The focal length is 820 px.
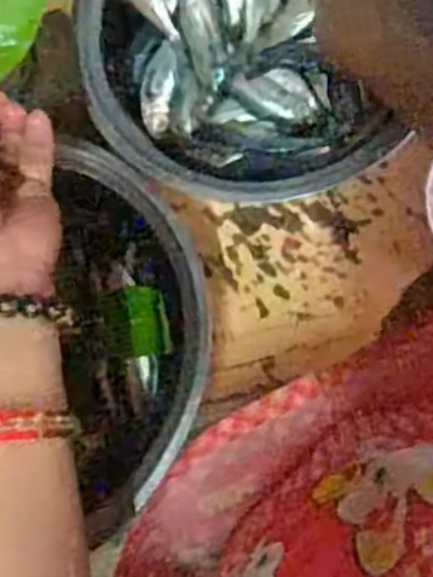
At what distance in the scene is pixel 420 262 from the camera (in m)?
0.55

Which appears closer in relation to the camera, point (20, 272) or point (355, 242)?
point (20, 272)

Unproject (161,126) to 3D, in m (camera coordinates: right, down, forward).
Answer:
(-0.039, -0.114, 0.578)

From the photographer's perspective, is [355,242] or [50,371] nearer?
[50,371]

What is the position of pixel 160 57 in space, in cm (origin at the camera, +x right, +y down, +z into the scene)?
(-4.1, -16.3, 57.3)

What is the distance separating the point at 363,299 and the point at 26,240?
24.7cm

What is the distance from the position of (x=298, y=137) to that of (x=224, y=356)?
0.507 feet

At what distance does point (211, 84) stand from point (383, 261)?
6.85 inches

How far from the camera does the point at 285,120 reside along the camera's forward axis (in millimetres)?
559

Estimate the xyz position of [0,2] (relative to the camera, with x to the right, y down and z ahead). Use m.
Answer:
(-0.111, -0.148, 0.424)

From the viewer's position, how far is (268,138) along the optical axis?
1.851ft

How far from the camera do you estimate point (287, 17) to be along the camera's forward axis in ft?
1.81

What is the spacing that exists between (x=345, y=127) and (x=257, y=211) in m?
0.09

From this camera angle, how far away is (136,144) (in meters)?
0.54

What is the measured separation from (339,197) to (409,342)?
15.8 cm

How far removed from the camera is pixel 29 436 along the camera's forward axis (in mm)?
365

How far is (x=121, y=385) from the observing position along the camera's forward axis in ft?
1.82

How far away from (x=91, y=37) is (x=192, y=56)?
0.231 feet

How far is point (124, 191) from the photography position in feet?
1.70

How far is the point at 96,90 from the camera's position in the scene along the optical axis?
1.779 ft
